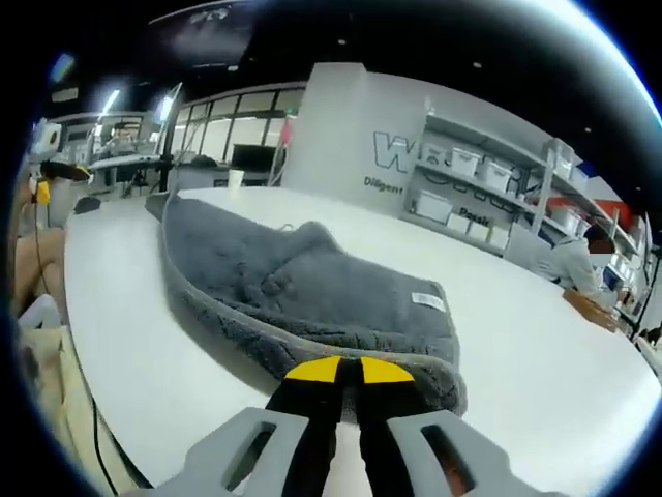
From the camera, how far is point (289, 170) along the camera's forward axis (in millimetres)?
2772

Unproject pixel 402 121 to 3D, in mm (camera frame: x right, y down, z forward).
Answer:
(754, -1713, 2304)

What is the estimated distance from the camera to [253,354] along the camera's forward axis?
12.2 centimetres

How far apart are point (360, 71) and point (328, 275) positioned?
3.14 m

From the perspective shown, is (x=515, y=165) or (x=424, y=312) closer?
(x=424, y=312)

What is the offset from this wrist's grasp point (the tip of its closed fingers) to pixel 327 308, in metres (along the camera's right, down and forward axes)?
(-0.027, -0.004, 0.092)

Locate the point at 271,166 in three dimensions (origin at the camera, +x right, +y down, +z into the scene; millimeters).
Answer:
(-1027, -1317, 2843)

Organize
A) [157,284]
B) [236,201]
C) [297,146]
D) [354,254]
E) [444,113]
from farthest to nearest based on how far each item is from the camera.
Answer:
[297,146]
[444,113]
[236,201]
[354,254]
[157,284]

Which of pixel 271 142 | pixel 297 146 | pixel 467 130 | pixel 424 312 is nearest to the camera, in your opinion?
pixel 424 312

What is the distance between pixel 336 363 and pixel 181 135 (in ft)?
20.42

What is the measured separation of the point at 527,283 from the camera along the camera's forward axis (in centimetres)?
60.8

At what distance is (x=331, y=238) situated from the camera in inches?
14.58

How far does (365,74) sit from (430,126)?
1189mm

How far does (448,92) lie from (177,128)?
19.720ft

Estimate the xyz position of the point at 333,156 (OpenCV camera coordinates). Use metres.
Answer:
(-0.121, -1.311, 2.638)

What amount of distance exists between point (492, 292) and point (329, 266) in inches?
14.91

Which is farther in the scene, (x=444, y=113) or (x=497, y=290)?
(x=444, y=113)

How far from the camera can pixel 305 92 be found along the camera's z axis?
237.1cm

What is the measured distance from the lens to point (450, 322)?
24.4cm

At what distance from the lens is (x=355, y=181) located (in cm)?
269.4

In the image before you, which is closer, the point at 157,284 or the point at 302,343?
the point at 302,343

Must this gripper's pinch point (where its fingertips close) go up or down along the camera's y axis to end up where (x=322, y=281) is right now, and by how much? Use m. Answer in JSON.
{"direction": "up", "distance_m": 0.027}

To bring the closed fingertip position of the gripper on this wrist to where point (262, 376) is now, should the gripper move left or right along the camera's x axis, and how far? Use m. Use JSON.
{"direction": "left", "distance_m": 0.069}

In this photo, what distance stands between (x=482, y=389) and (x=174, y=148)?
649.0 cm

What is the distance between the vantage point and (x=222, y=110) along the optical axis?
3.32m

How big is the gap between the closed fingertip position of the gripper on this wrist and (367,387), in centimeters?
5.1

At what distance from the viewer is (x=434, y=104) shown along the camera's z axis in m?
2.10
